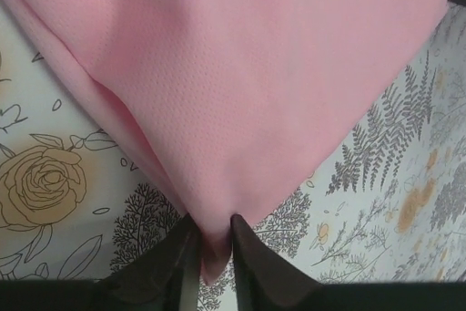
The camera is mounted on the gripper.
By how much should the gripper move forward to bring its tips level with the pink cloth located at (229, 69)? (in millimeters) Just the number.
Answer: 22
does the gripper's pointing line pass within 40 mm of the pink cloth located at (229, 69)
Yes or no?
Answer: no
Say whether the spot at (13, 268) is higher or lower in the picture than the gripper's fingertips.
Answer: lower
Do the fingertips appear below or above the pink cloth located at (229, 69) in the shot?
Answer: below
